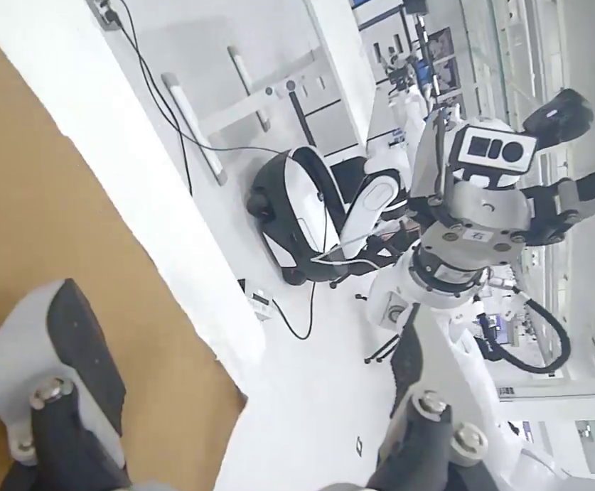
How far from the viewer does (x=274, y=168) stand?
1.735 meters

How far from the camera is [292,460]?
5.599ft

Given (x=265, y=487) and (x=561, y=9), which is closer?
(x=265, y=487)

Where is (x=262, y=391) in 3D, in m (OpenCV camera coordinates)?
(-0.163, 0.719, 1.603)

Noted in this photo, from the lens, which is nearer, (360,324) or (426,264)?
(426,264)

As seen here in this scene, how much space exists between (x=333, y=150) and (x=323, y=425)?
2.106 m

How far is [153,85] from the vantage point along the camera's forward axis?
4.437ft

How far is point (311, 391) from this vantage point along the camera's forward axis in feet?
6.692

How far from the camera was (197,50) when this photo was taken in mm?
1720

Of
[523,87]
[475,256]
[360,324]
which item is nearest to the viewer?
[475,256]

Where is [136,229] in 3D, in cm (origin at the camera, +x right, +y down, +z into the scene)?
(-16.9, -1.9, 34.3)

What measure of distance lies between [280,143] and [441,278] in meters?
2.148

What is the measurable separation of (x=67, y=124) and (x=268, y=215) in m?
1.492

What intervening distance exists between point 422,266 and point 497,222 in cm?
8.0

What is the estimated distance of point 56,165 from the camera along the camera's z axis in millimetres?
268

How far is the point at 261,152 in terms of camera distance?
2072 millimetres

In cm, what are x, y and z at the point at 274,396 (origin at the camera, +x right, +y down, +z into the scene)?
(-11.2, 77.9, 168.2)

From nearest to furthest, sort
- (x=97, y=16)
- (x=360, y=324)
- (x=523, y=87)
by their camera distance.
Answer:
(x=97, y=16) → (x=360, y=324) → (x=523, y=87)

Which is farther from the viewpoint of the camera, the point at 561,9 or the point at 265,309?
the point at 561,9

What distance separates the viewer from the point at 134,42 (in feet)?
4.300

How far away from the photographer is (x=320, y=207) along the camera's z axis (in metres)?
1.795

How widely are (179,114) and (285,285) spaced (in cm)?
104.7

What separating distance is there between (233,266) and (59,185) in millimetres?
1296
